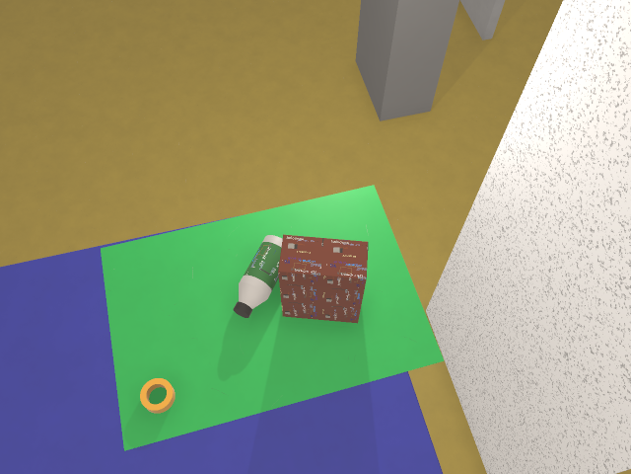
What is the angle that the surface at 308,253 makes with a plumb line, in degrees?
90°
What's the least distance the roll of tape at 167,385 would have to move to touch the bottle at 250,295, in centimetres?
15.3 centimetres
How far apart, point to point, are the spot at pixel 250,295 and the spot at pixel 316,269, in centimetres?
16.8 centimetres
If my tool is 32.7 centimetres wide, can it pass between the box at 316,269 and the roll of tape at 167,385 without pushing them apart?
no
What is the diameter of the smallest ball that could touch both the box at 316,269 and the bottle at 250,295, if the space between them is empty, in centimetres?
1.2 centimetres
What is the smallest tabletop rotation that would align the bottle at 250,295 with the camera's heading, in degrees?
23°
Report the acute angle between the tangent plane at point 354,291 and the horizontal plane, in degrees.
90°
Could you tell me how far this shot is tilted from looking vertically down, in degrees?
30°
